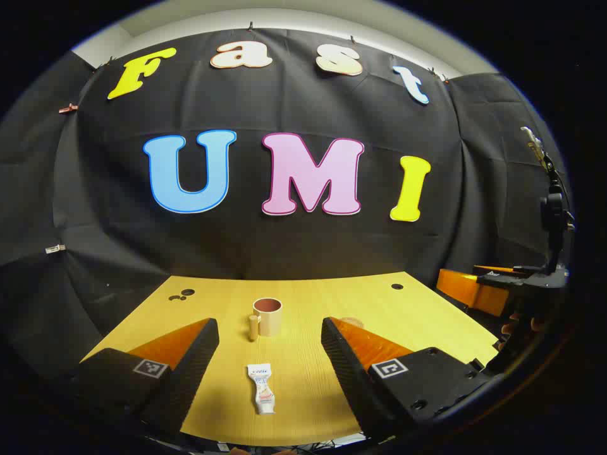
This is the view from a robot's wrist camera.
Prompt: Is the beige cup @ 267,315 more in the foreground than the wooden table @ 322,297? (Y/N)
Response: Y.

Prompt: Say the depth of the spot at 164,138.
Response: I'd say 0.504 metres.

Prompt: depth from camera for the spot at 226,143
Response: Approximately 0.562 metres.

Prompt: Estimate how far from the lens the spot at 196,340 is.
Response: That's 0.093 metres.

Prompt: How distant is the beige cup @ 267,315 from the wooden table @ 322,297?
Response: Around 0.273 metres.

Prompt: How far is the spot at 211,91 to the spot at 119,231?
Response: Just about 0.709 metres.

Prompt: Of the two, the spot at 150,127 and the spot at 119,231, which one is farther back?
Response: The more distant is the spot at 119,231.

